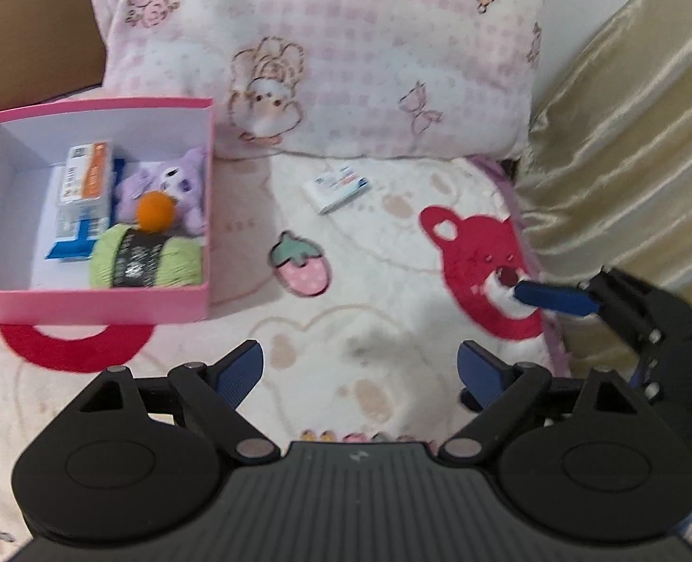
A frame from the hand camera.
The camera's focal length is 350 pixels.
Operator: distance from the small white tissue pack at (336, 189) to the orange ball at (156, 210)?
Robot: About 0.215 metres, straight-line.
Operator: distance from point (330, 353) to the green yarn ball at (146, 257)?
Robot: About 0.206 metres, straight-line.
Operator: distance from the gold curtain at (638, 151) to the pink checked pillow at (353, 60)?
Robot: About 0.681 metres, straight-line.
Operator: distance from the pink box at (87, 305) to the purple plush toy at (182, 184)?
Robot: About 0.169 metres, straight-line.
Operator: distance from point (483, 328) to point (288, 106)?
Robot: About 0.373 metres, straight-line.
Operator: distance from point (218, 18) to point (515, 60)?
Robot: About 0.424 metres, straight-line.
